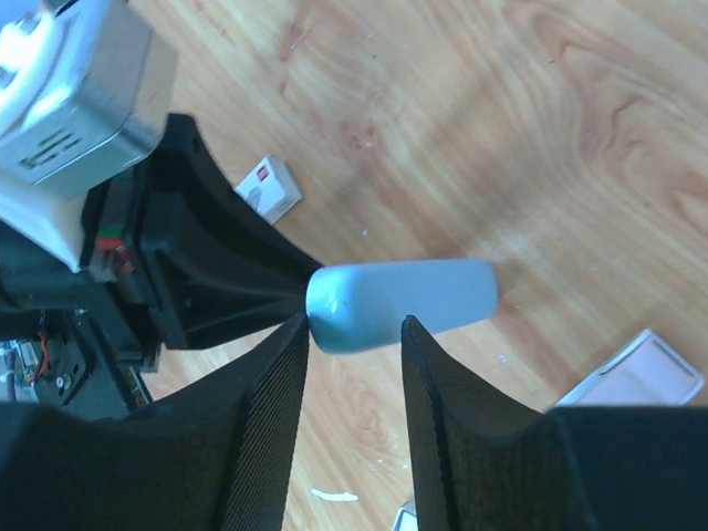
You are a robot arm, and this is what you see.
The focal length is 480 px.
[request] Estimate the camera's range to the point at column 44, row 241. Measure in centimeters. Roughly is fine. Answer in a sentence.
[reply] The range from the camera to the point at column 44, row 241 is 14 cm.
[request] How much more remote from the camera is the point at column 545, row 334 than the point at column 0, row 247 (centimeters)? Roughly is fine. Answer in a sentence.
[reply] Relative to the point at column 0, row 247, the point at column 545, row 334 is further back by 5 cm.
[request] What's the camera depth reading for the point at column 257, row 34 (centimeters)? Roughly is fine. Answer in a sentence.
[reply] The z-distance from the camera to the point at column 257, row 34 is 33 cm.
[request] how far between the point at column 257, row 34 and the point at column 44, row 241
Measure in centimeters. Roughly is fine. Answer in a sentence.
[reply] The point at column 44, row 241 lies at a distance from the point at column 257, row 34 of about 24 cm.
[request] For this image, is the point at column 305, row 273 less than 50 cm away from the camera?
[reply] Yes
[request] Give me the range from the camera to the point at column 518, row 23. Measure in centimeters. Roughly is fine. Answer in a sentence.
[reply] The point at column 518, row 23 lies at roughly 23 cm from the camera.
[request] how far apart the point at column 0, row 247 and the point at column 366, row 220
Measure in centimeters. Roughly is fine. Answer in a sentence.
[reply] Between the point at column 0, row 247 and the point at column 366, row 220, the distance is 17 cm.
